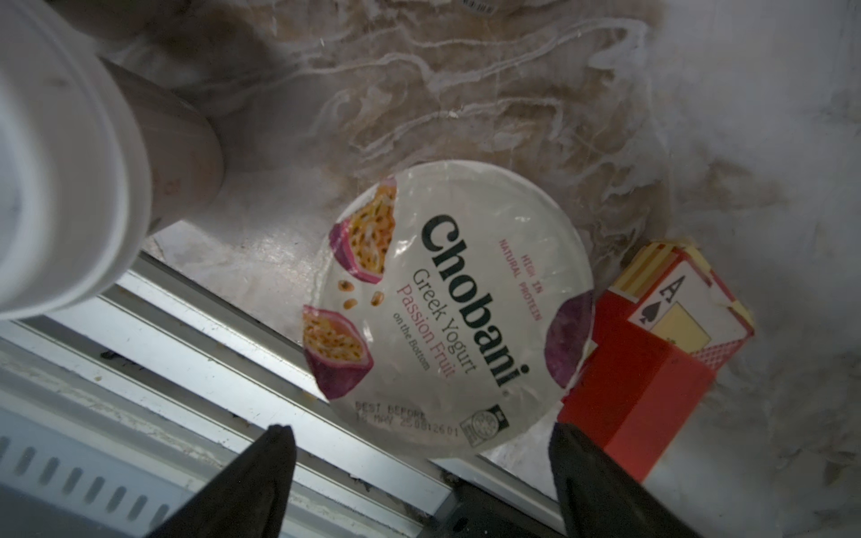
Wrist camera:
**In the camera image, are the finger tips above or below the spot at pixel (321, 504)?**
above

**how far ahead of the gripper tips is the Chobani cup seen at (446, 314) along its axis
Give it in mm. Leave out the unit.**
22

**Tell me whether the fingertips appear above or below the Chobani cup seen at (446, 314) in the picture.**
below

